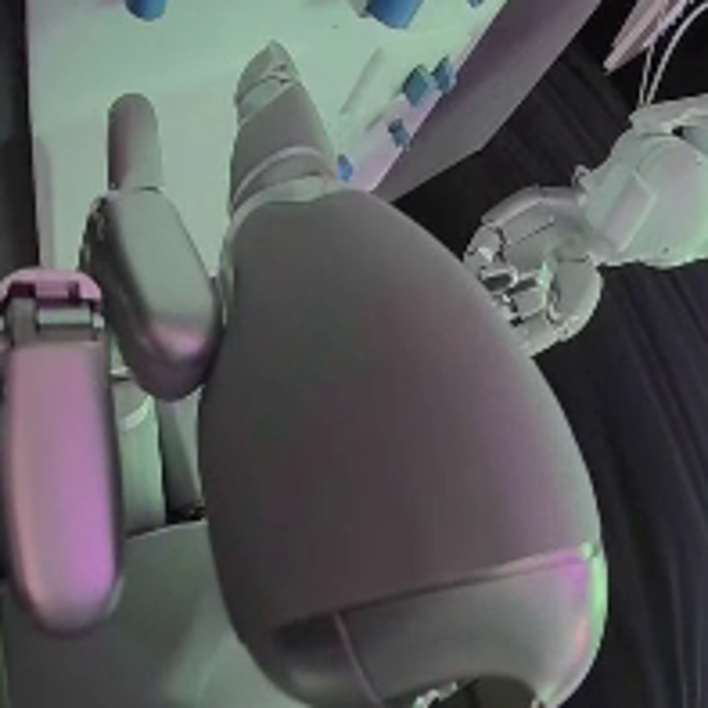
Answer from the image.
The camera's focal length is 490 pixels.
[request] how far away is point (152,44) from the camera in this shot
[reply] 15 centimetres
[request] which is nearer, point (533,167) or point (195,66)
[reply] point (195,66)
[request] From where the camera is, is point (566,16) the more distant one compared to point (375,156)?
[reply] yes
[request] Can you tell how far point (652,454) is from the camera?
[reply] 147 centimetres
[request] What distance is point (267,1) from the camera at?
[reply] 18 centimetres
